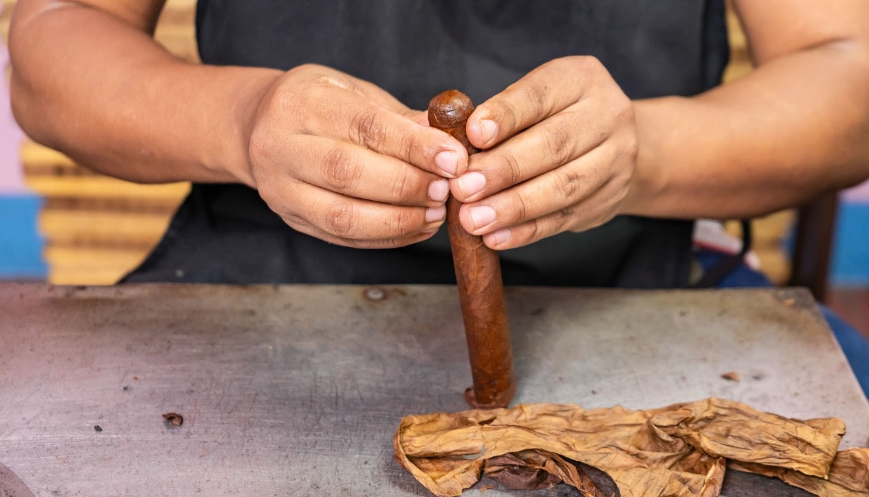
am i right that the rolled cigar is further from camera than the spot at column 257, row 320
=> no
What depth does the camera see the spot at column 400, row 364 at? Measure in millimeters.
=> Depth: 599 mm.
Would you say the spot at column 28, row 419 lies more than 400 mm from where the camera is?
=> yes
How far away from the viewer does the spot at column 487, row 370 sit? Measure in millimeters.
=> It's 557 mm away.
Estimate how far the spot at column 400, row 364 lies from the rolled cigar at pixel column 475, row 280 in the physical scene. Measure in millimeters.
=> Roughly 81 mm in a straight line.
